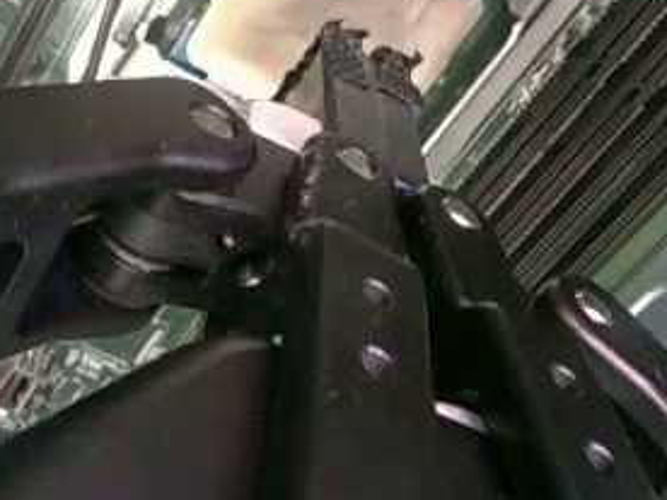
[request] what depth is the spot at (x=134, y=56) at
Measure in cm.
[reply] 17.4
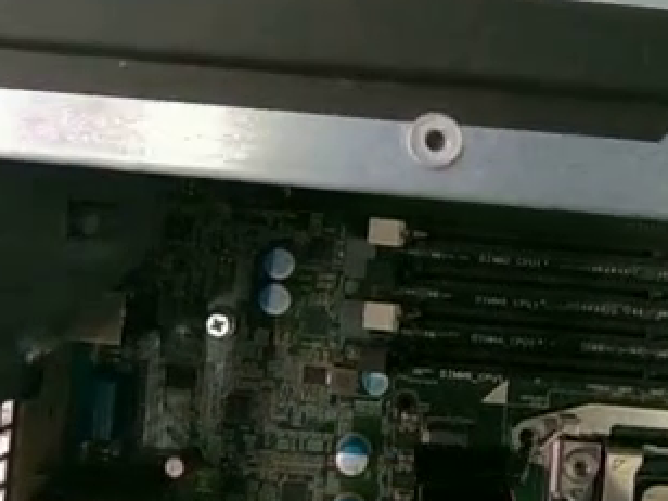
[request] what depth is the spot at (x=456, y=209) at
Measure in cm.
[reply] 22.2
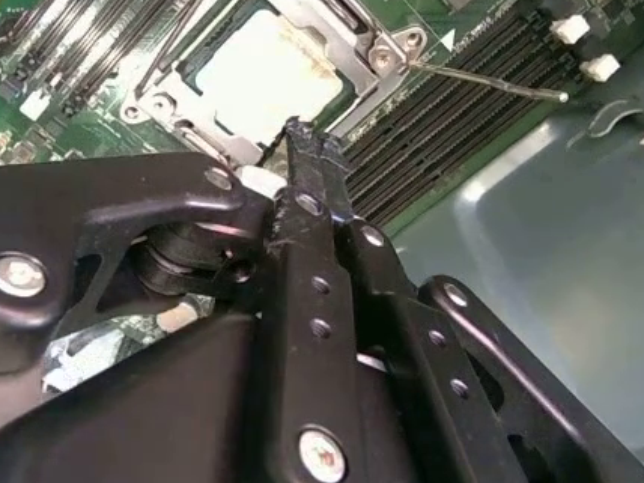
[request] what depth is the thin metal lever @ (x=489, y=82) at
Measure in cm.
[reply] 22.4
